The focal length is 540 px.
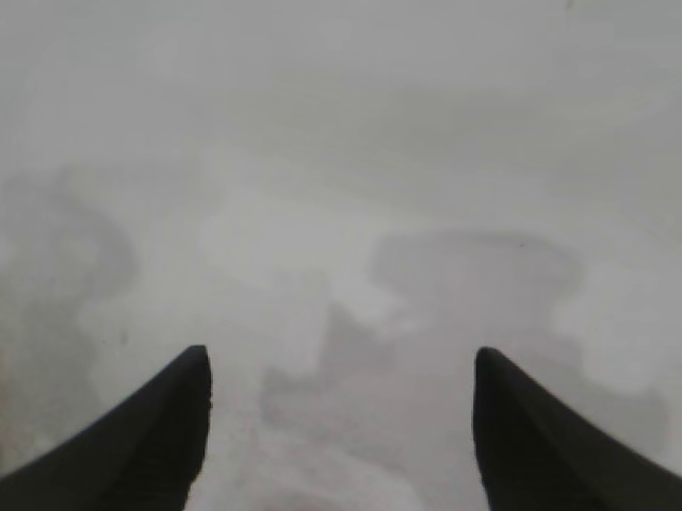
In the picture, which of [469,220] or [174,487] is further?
[469,220]

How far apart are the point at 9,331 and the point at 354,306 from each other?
180mm

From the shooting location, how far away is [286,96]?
26.7cm

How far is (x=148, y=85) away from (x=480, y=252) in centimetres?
18.9

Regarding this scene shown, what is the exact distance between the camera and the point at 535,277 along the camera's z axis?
0.226 metres

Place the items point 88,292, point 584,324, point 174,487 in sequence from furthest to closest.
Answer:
point 88,292, point 584,324, point 174,487

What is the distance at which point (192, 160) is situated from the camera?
0.896ft

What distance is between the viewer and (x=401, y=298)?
236mm

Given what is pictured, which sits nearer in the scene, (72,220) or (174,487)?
(174,487)

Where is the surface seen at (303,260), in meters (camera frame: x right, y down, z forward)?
(-0.019, 0.008, 0.250)

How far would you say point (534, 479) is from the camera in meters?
0.089

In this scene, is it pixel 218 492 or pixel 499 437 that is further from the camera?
pixel 218 492

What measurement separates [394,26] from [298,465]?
0.668 feet

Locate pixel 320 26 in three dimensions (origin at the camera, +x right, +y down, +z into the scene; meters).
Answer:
(-0.012, -0.107, 0.269)

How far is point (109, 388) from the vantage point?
0.261 metres

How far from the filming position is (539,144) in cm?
23.4

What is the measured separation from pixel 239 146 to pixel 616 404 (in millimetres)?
199

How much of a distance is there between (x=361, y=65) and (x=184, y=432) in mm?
202

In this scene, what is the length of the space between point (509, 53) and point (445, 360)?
13.8 cm

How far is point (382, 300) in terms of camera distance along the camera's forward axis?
0.238 m

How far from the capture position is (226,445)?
24.2 cm

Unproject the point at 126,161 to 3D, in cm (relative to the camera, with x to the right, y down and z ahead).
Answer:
(-11.2, -4.2, 28.2)

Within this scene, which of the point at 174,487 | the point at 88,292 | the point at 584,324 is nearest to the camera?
the point at 174,487
